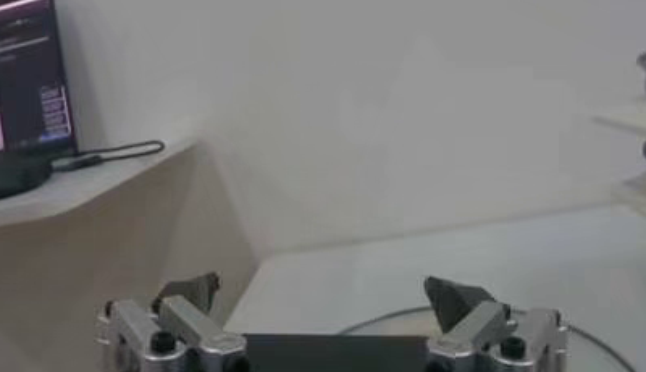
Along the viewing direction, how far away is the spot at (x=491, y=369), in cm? approximately 15.4cm
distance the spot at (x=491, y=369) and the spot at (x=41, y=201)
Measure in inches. approximately 17.3in
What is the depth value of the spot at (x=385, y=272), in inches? approximately 26.3in
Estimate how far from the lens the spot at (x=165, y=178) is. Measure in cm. approximately 81.6cm
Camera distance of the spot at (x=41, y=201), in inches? approximately 18.5in
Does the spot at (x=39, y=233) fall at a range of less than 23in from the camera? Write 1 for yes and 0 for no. 0
